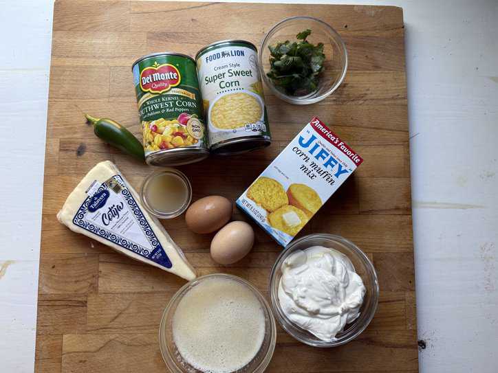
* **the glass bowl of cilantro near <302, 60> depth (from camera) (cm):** 68.1
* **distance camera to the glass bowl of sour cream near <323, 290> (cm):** 63.1
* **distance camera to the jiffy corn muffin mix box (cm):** 66.8
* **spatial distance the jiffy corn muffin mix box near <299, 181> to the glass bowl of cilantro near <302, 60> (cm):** 14.2
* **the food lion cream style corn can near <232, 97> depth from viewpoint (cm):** 64.7
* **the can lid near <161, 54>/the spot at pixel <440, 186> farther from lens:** spot at pixel <440, 186>
